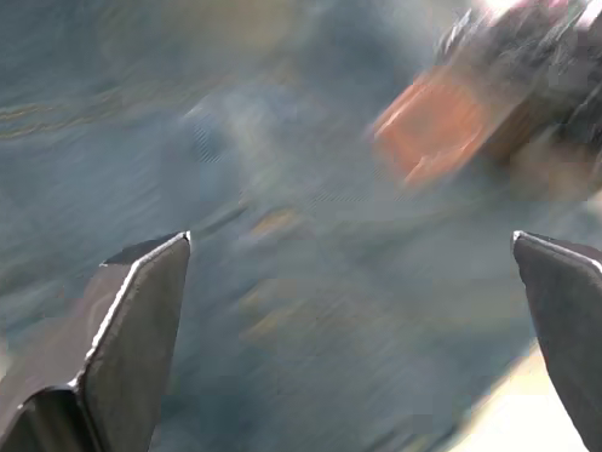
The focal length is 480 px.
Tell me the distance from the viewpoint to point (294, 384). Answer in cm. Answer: 14.9 cm.
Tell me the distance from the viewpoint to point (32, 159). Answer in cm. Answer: 13.4 cm.
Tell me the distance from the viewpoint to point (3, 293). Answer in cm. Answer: 11.6 cm.
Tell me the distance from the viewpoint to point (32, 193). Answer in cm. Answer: 13.1 cm.
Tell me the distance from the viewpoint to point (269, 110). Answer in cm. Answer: 20.3 cm.
